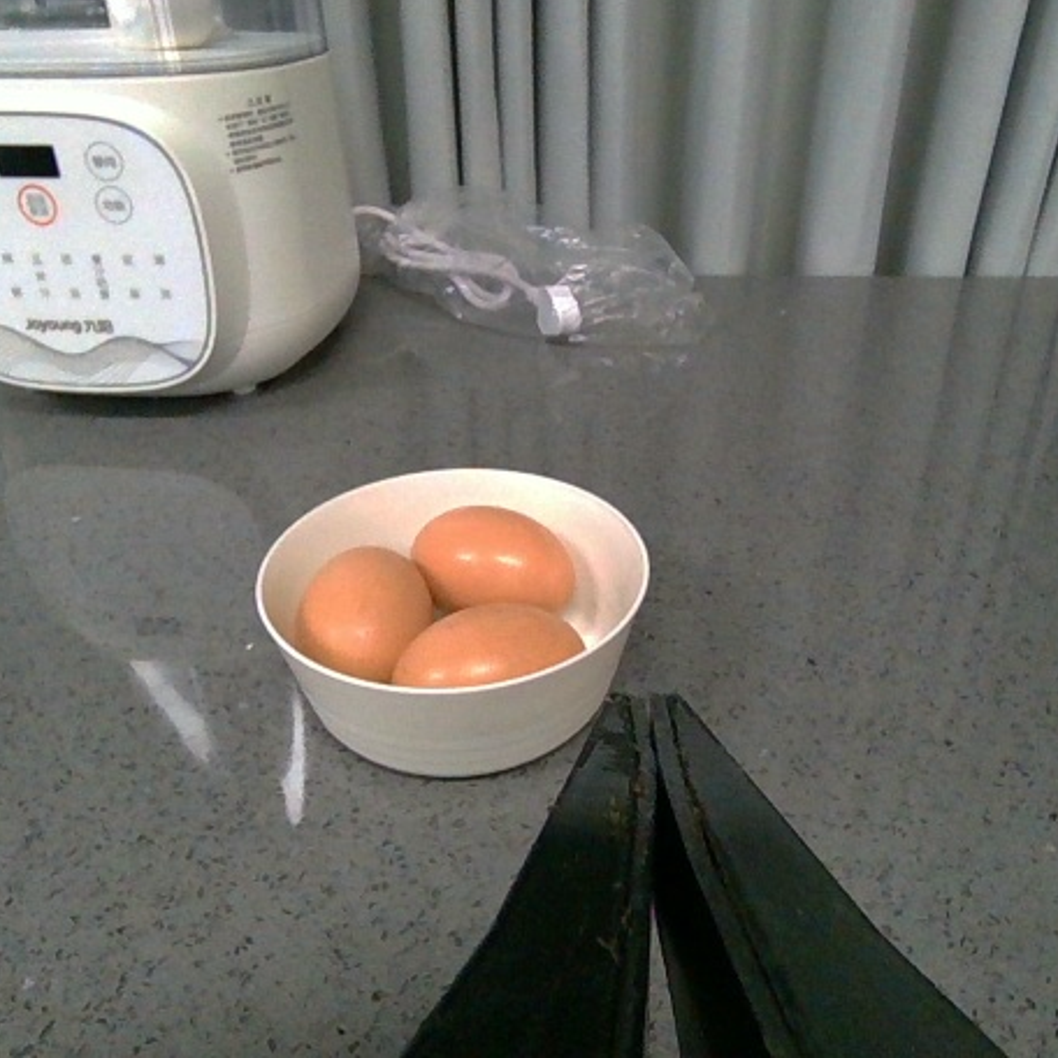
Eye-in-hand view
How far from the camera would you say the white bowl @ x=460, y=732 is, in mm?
Approx. 244 mm
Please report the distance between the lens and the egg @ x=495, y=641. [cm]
Approx. 25.4 cm
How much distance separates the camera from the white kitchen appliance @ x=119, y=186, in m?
Approx. 0.412 m
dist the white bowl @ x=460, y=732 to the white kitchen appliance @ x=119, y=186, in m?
Approx. 0.315 m
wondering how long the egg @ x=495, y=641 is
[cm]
Approx. 5.0 cm
